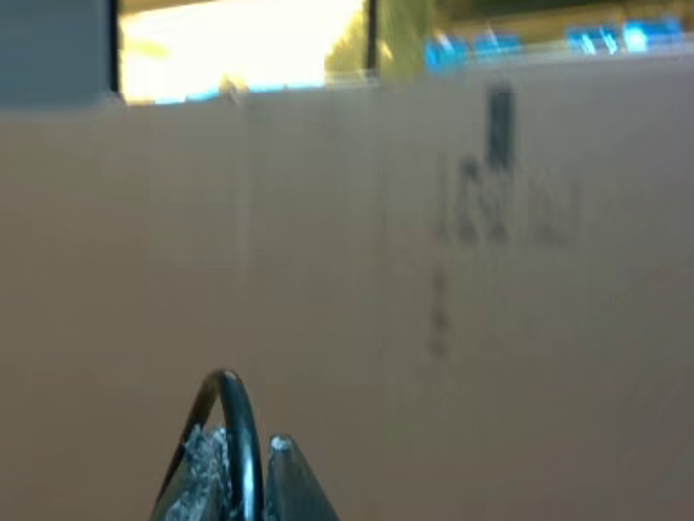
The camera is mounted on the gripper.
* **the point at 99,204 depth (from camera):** 25.0 in
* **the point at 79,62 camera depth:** 107.9 in
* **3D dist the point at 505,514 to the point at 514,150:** 12.1 in
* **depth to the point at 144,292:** 24.5 in
